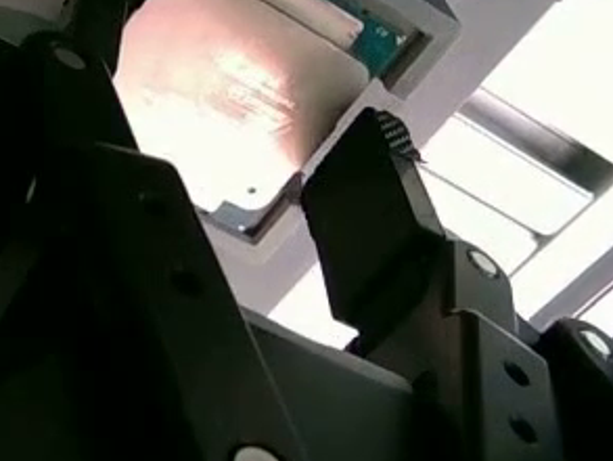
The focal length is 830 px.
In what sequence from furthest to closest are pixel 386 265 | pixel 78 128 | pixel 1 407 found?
pixel 386 265
pixel 78 128
pixel 1 407

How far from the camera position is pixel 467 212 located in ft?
0.658

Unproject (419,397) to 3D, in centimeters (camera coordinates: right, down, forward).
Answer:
(1.2, 1.8, 9.8)

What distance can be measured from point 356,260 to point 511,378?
0.134ft

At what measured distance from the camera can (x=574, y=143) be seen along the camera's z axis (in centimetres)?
19.2

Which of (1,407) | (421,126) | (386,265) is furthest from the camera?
(421,126)

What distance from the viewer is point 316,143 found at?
0.157 metres

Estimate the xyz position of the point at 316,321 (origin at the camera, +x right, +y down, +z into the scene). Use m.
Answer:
(0.002, 0.022, 0.215)

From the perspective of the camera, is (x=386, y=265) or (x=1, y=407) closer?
(x=1, y=407)

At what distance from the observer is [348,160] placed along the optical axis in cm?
14.8

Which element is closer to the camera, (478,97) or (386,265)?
(386,265)

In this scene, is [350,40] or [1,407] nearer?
[1,407]

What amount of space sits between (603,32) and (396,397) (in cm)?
11.0

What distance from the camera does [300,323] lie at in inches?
8.47

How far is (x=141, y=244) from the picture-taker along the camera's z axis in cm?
8.1

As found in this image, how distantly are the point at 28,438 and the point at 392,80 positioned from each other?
10.5 cm

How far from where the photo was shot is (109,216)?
0.082m

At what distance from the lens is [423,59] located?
151mm

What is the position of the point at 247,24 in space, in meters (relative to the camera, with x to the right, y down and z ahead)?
(-0.010, -0.035, 0.141)

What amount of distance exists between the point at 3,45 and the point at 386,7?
0.223 feet

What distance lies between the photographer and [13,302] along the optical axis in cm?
9.0

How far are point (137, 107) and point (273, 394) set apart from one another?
0.289ft
